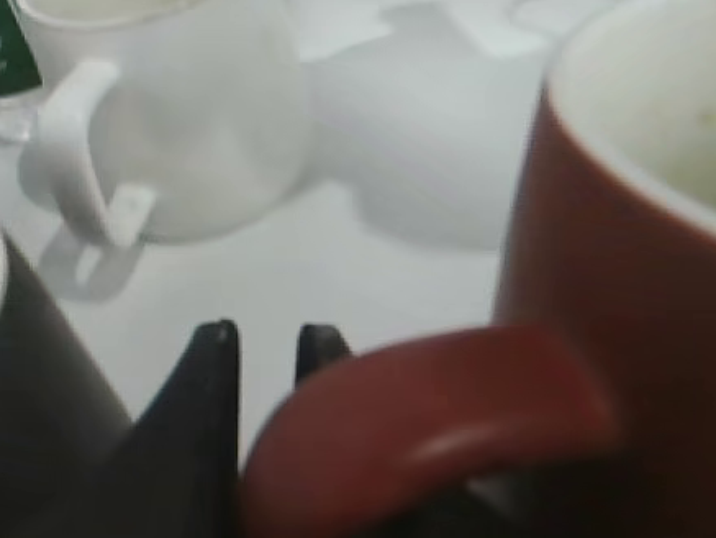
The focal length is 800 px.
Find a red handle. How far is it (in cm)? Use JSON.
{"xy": [413, 419], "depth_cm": 6.8}
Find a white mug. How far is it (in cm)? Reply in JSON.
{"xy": [176, 115], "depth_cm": 24.5}
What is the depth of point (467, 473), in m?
0.067
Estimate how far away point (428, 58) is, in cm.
32.9
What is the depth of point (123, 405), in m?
0.217
